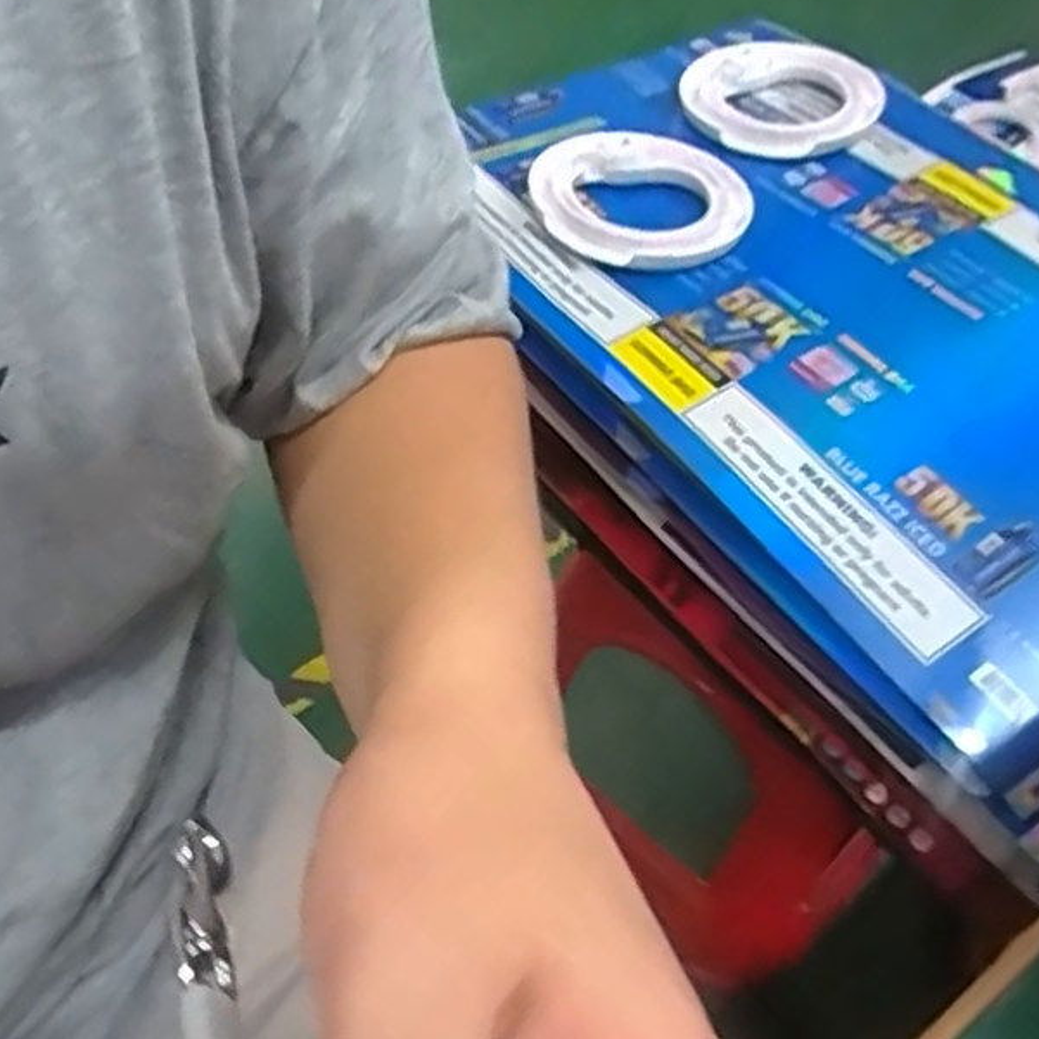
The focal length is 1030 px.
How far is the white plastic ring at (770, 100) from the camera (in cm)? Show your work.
Edges: (678, 99), (886, 99)
True size ~ 14.6 cm
Apparent size = 886 - 678 = 208 px
Distance = focal length * true size / apparent size = 1030 * 14.6 / 208 = 72.3 cm
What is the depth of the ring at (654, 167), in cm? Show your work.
Edges: (527, 200), (753, 200)
True size ~ 14.2 cm
Apparent size = 753 - 527 = 226 px
Distance = focal length * true size / apparent size = 1030 * 14.2 / 226 = 64.7 cm
